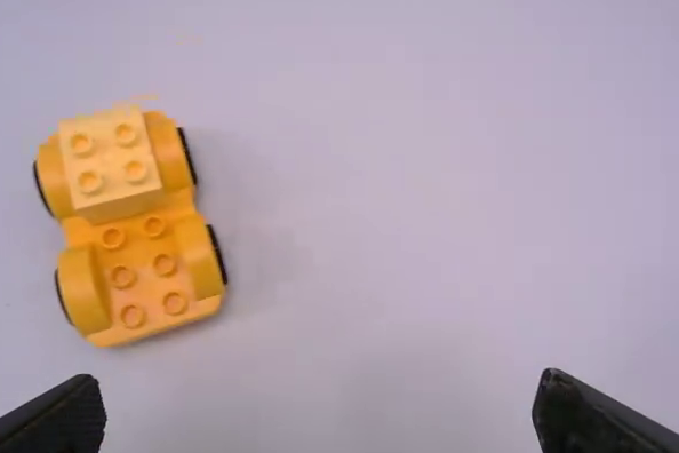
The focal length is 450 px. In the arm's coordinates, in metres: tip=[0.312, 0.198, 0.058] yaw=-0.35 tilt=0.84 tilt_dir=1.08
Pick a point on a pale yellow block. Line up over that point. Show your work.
Pale yellow block: at (111, 165)
Where the gripper would land: (282, 403)
Offset right in the picture ≈ -0.069 m
Offset up in the picture ≈ 0.082 m
Picture right, in the arm's axes = (cos(yaw), sin(yaw)) = (cos(-0.35), sin(-0.35)) = (0.939, -0.343)
Picture up, in the arm's axes = (-sin(yaw), cos(yaw)) = (0.343, 0.939)
Move = offset right × picture right + offset up × picture up = -0.069 × (0.939, -0.343) + 0.082 × (0.343, 0.939) = (-0.037, 0.101) m
Goal = tip + move = (0.312, 0.198) + (-0.037, 0.101) = (0.275, 0.299) m
Distance to move = √((-0.037)² + 0.101²) = 0.108 m
Already lined up (within 0.02 m)? 0.108 ≥ 0.02, so no
